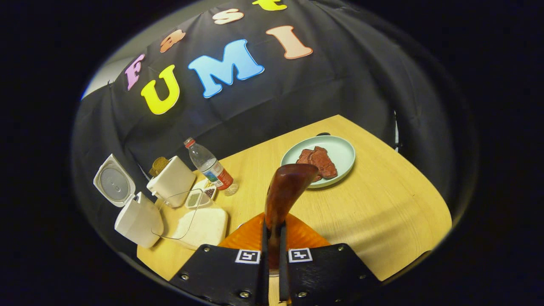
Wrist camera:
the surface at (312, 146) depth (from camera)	14.6 inches
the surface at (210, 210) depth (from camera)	13.0 inches
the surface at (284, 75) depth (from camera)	21.3 inches
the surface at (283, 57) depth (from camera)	19.4 inches
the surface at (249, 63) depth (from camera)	20.0 inches
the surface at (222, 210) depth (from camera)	12.3 inches
